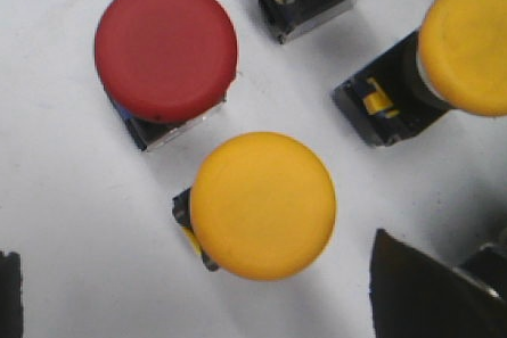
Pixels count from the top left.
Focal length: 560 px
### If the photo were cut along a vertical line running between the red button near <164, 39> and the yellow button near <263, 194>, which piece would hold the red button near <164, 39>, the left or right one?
Left

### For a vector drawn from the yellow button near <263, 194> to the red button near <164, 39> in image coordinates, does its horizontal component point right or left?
Left

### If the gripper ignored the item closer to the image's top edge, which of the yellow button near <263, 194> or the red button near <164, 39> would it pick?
The yellow button

